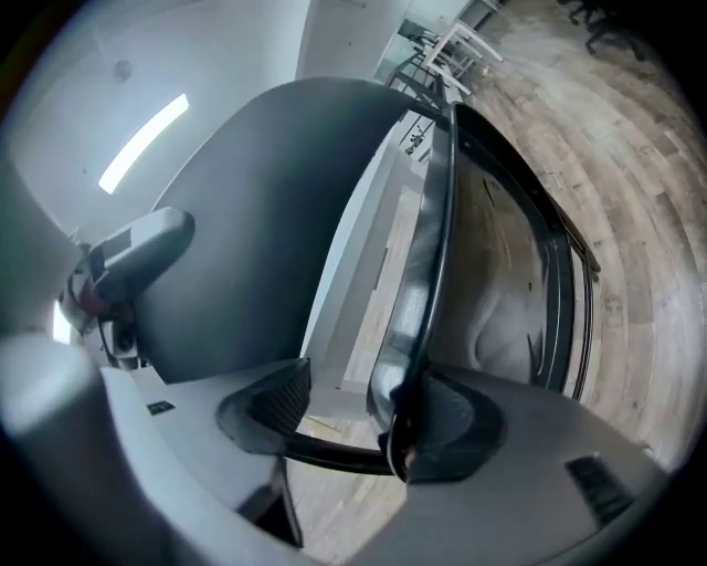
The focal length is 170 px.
From the camera's point of view, is the spot at (401, 174) more than 0.8 metres away? Return a boolean.
false
For this image, determine the depth of the spot at (401, 153).
0.336 metres
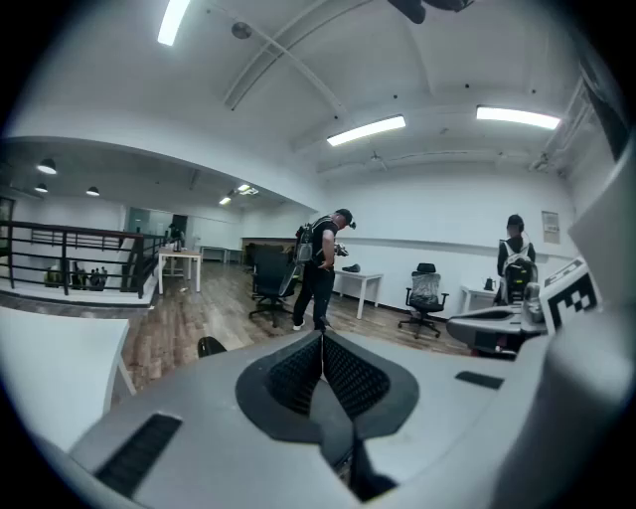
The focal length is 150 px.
From the camera's point of view, is the spot at (351, 124) more than 5 metres away? Return a boolean.
false
For this image, determine the depth of the spot at (330, 206).
3.968 metres
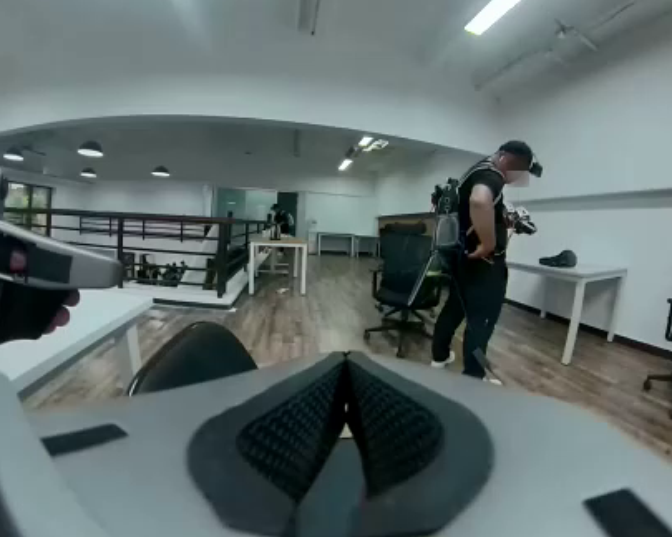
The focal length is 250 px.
From the camera's point of view, is the spot at (475, 254) more than 2 metres away? Return a boolean.
false
For this image, determine the depth of the spot at (523, 166).
1.168 metres
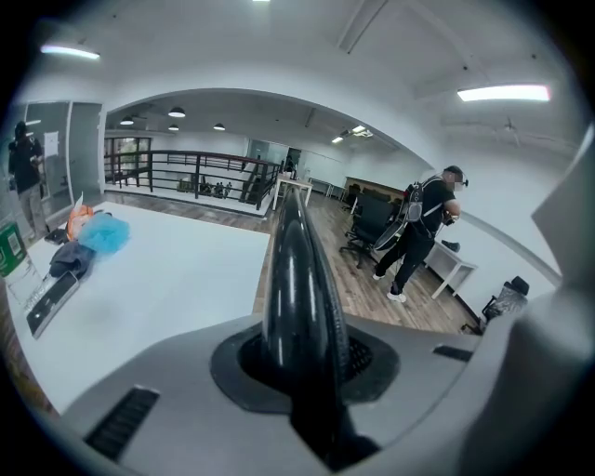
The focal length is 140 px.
From the camera's point of view, is the spot at (430, 257) more than 1 metre away? Return a boolean.
true
For this image, determine the depth of the spot at (399, 174).
3.602 metres
